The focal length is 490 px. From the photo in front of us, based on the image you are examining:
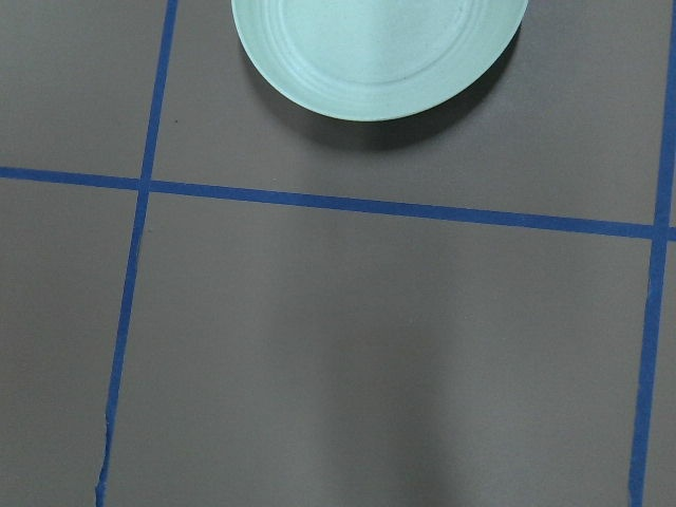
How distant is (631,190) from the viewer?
35.5cm

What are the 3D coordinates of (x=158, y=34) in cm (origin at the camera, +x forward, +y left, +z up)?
(43.0, 15.8, 19.2)

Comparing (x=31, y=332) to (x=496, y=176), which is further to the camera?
(x=31, y=332)

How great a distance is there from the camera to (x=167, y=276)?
1.365 feet

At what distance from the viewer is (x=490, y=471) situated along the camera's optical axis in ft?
1.187

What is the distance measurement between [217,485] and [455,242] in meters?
0.275

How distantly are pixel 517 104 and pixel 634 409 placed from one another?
0.785 ft

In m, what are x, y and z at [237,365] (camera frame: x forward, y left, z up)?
(0.401, 0.083, -0.094)

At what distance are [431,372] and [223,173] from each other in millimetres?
235

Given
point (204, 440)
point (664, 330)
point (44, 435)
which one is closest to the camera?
point (664, 330)

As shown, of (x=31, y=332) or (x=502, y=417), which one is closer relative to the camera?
(x=502, y=417)

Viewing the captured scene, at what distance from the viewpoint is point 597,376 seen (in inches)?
13.88

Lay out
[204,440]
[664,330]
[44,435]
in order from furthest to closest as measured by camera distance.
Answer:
1. [44,435]
2. [204,440]
3. [664,330]

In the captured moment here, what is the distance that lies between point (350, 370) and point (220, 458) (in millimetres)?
131

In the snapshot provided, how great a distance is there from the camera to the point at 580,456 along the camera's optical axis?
35.2cm

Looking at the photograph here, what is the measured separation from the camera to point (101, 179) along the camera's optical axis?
1.418 ft

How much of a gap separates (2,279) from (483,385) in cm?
43.0

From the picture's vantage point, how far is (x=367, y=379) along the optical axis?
15.04 inches

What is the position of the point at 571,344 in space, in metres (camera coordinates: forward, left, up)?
(0.357, -0.171, -0.068)

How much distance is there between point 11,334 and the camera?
0.439 m

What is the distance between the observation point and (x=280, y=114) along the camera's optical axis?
40.6 cm

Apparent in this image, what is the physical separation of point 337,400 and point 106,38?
14.90 inches

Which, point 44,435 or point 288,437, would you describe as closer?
point 288,437
